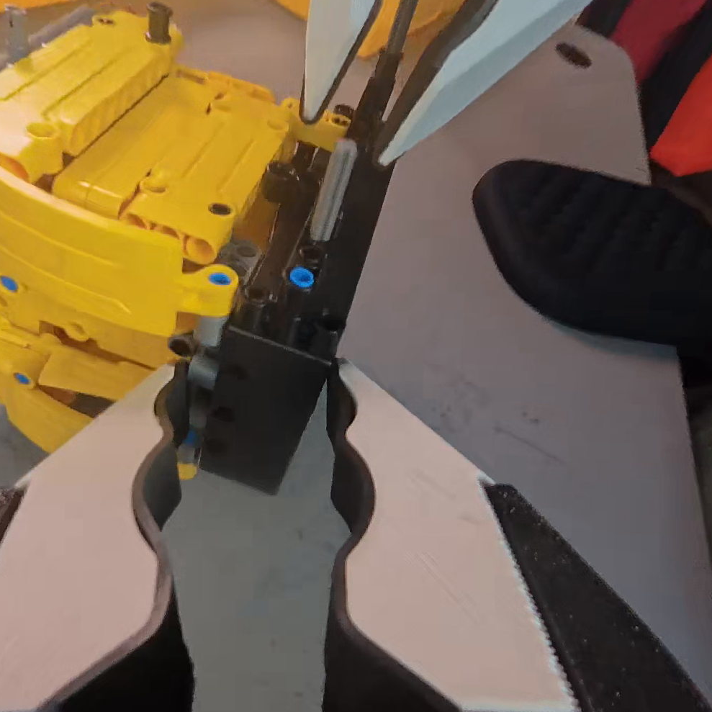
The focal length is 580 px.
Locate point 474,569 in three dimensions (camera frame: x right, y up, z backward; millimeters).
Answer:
(16, -30, -81)

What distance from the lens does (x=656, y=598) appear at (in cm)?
24.5

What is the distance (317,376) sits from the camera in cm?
12.8

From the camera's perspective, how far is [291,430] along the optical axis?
0.14 metres

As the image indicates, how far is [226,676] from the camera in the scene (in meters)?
0.16

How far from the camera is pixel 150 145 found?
14.1cm

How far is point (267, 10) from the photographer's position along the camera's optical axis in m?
0.43

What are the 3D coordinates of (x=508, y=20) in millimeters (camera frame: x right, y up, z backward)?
(30, 69, -139)

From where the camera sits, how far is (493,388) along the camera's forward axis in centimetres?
28.5

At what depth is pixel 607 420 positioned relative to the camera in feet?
0.99

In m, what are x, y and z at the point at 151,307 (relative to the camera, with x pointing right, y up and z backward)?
(-0.044, 0.010, -0.120)

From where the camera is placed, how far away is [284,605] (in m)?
0.18
